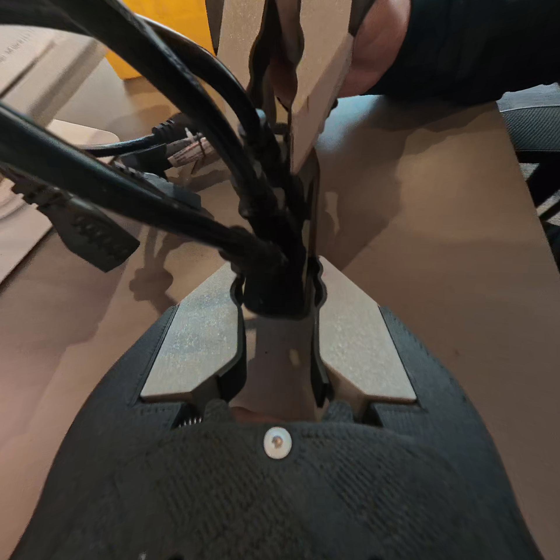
Query: Does the chair located at (x=533, y=127) lie beyond 67 centimetres of the camera? Yes or no?
Result: No
Query: What is the distance between the camera and the brown table located at (x=424, y=242) in cm? Leave out the unit.
Result: 18.9
Query: 20 centimetres — is the black plug located at (x=269, y=290) closer than that to the camera? Yes or no?
Result: Yes
Query: Along the viewing direction, how far away is the surface at (x=216, y=339) in cm? Leave out the unit.
Result: 7.9
Query: Report the depth value at the surface at (x=249, y=17). Measure in cm. Leave out the unit.
Result: 12.1
Query: Tell me if the surface at (x=429, y=203) is beyond 30 centimetres from the camera. Yes or no?
Result: No
